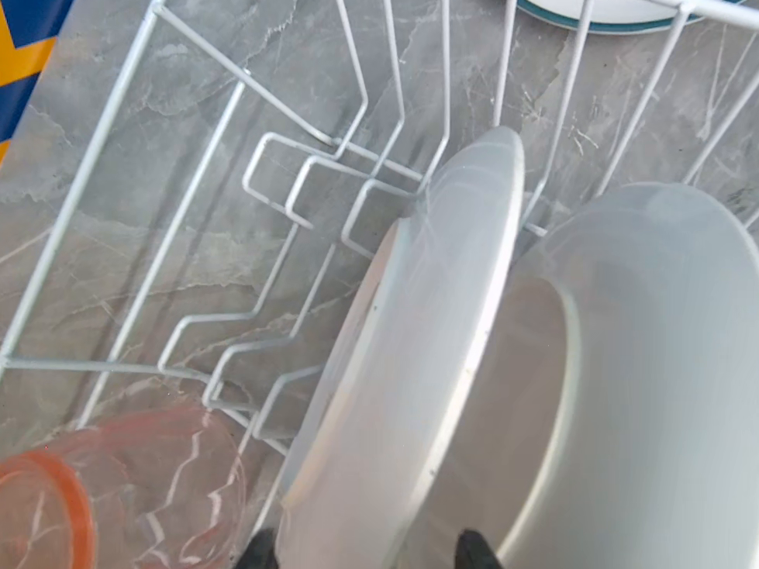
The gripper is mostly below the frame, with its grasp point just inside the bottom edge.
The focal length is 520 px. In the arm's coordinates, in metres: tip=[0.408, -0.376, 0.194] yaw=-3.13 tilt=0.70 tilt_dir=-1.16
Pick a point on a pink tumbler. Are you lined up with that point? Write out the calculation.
Pink tumbler: pixel (100, 517)
Spot straight below the gripper: (367, 559)
Offset right in the image ~ -0.126 m
Offset up in the image ~ -0.019 m, after correcting for the viewing angle (in raw pixels, the point is above the landing spot)
Image right, in the arm's axes = (cos(yaw), sin(yaw)) = (cos(-3.13), sin(-3.13)) = (-1.000, -0.012)
Image up, in the arm's axes = (-sin(yaw), cos(yaw)) = (0.012, -1.000)
Move = offset right * image right + offset up * image up = -0.126 * (-1.000, -0.012) + (-0.019) * (0.012, -1.000) = (0.126, 0.021) m
Target = tip + move = (0.408, -0.376) + (0.126, 0.021) = (0.534, -0.355) m
Length of the move = sqrt(0.126**2 + 0.021**2) = 0.128 m
Lined up (within 0.02 m)? 0.128 >= 0.02, so no
